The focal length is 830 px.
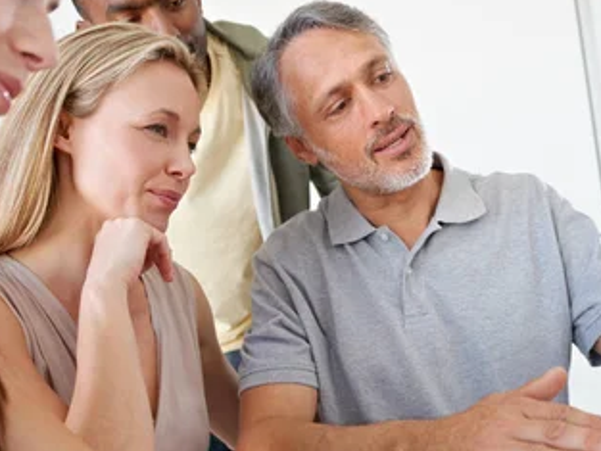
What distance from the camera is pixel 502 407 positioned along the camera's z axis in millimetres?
819

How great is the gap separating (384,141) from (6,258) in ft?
2.10

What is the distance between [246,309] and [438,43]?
1521 millimetres

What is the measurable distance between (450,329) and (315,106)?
19.0 inches

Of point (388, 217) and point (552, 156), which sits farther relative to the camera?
point (552, 156)

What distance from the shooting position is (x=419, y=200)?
1.45m

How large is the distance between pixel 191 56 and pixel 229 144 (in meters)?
0.60

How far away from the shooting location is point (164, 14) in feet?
6.46

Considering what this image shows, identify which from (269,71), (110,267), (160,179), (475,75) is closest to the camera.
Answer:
(110,267)

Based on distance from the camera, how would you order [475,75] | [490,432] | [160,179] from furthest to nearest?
[475,75]
[160,179]
[490,432]

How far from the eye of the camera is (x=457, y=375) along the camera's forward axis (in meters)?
1.32

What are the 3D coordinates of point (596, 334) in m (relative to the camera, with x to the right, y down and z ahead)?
(0.45, 0.17, 1.23)

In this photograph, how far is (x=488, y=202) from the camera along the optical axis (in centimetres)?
142

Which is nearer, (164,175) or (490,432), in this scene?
(490,432)

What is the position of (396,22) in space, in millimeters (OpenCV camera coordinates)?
(345, -724, 2992)

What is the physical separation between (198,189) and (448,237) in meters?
0.85

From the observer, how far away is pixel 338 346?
135 cm

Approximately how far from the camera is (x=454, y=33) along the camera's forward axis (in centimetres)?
302

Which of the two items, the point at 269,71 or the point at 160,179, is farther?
the point at 269,71

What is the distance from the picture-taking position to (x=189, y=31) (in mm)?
2004

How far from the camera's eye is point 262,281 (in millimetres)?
1413

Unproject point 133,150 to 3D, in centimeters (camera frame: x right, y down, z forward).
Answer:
(-25, -11, 131)

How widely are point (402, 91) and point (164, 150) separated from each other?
47 centimetres
